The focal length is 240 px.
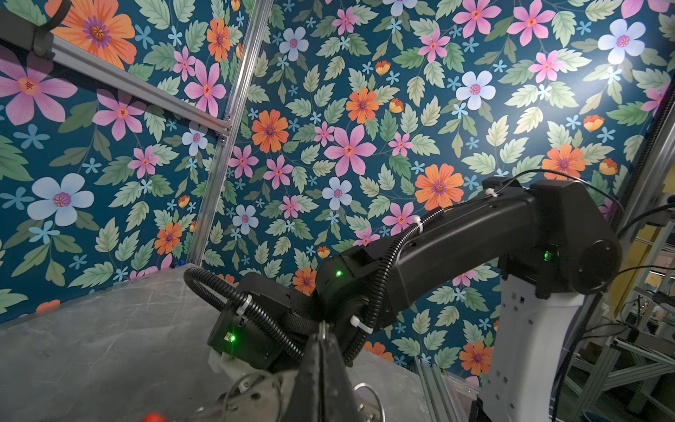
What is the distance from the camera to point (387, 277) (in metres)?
0.207

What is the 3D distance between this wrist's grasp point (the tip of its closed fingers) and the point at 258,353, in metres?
0.150

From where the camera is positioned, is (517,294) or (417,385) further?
(417,385)

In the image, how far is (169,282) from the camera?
590 mm

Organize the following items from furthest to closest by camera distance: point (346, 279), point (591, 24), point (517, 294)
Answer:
point (591, 24)
point (517, 294)
point (346, 279)

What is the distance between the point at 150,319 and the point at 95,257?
0.169 m

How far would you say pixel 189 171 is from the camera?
0.649 metres

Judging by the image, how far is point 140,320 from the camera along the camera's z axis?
0.453 m

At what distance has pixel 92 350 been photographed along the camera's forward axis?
369mm

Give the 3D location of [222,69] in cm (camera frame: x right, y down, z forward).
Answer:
(-27.1, -36.2, 63.6)

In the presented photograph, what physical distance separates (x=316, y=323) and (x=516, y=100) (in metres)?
0.689

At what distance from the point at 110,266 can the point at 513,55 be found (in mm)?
1040

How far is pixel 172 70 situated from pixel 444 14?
0.662 meters

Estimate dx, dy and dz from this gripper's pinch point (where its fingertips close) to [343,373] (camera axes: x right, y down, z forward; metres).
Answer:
(0.007, -0.005, -0.021)

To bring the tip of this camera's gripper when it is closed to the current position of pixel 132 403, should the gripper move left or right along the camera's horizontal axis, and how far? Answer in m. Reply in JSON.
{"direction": "left", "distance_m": 0.260}

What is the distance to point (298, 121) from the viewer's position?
2.263ft

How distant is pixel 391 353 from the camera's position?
0.681 m

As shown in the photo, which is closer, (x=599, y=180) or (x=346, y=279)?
(x=346, y=279)

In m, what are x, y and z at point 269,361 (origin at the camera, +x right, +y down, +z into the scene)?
(-0.050, 0.126, 0.217)

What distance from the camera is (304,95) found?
0.681m

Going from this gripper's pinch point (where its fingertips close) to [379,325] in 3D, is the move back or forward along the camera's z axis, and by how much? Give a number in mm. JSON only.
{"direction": "forward", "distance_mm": 118}

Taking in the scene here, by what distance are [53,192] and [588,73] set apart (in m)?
1.102

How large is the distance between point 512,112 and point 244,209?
76.1 cm

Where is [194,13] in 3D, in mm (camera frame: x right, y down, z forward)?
(-278, -405, 508)

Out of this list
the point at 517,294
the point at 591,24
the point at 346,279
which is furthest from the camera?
the point at 591,24

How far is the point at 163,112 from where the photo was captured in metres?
0.522

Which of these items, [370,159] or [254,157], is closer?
[370,159]
